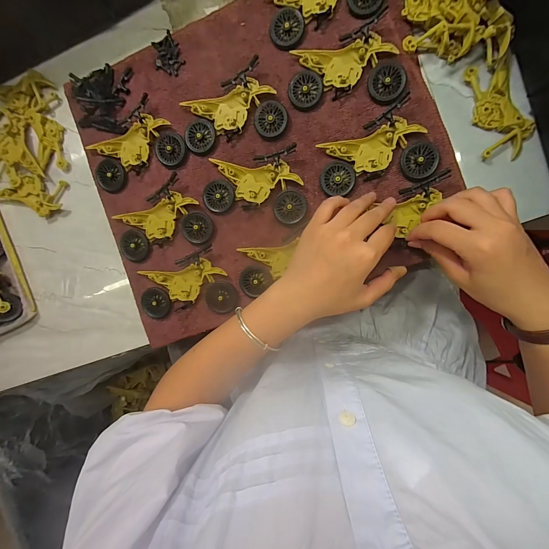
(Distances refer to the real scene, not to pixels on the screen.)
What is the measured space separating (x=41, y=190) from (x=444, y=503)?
1.622 feet

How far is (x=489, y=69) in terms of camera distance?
0.28 meters

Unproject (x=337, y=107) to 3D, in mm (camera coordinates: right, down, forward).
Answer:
(68, -182, 296)

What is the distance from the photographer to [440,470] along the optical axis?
0.511 feet

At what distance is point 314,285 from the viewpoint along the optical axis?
23.9cm

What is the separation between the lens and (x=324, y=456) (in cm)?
17.6

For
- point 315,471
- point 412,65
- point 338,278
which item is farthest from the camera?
point 412,65

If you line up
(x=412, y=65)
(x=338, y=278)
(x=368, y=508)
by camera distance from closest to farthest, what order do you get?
(x=368, y=508) → (x=338, y=278) → (x=412, y=65)

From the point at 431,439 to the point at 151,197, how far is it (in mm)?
342

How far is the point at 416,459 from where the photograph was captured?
0.539ft

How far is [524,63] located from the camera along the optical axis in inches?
10.45

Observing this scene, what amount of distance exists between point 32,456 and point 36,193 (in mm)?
536

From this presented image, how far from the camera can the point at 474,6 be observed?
0.817 ft

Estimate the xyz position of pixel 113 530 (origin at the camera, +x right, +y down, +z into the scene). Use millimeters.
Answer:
(-96, 152, 162)

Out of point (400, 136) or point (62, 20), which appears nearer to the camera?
point (400, 136)

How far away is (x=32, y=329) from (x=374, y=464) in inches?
17.50

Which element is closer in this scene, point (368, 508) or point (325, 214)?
point (368, 508)

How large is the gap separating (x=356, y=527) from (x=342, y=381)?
93 mm

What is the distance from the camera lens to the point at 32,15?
12.24 inches

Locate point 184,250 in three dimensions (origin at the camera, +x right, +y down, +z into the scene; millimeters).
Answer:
(-110, -30, 330)

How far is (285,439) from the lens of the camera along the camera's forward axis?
189 millimetres

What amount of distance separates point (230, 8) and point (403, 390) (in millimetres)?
419

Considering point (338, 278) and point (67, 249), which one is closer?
point (338, 278)
